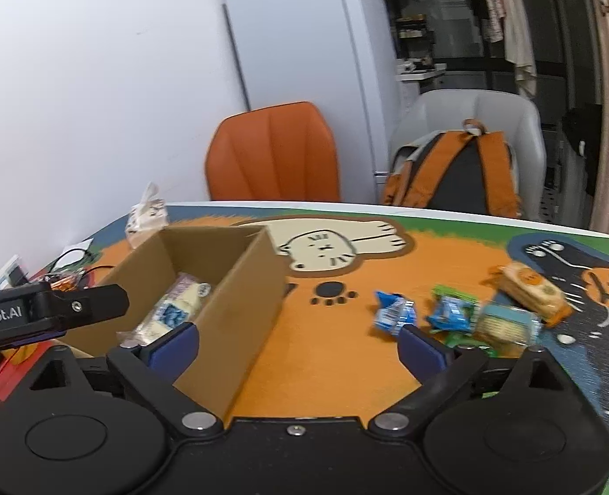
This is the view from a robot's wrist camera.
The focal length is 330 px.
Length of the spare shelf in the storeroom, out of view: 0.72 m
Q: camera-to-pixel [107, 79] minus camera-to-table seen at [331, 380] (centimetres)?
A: Pixel [107, 79] is farther by 46.3 centimetres.
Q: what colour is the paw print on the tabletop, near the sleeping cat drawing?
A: The paw print is dark, close to black.
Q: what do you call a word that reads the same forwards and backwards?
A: a palindrome
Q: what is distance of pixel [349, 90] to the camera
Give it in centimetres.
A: Close to 102.5 centimetres.
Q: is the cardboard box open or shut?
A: The cardboard box is open at the top.
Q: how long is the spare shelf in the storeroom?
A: 0.72 m
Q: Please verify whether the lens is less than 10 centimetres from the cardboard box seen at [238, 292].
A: no
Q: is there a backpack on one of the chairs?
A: Yes, there's a backpack on the chair at the back right.
